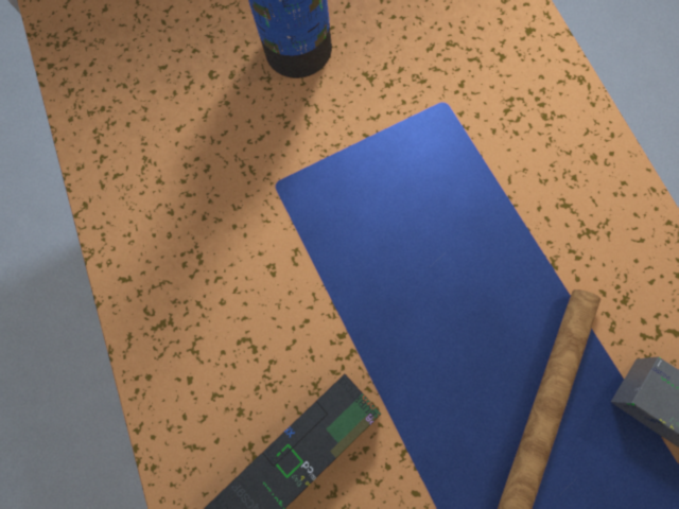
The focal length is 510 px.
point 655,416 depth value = 41.6 centimeters
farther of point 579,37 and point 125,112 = point 579,37
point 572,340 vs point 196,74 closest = point 572,340
